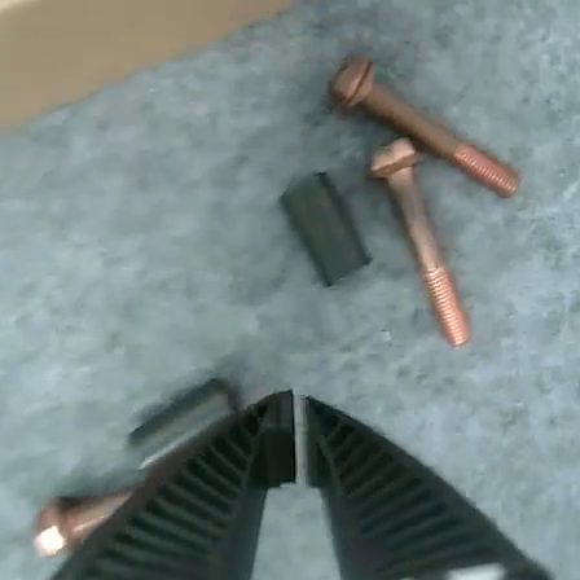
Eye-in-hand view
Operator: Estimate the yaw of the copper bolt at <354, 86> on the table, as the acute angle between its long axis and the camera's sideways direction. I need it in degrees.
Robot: About 25 degrees
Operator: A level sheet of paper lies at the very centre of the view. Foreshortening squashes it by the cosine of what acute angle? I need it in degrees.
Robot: About 5 degrees
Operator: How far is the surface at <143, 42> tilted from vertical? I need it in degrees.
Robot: About 1 degree
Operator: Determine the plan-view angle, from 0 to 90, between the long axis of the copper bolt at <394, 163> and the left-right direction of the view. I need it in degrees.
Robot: About 63 degrees
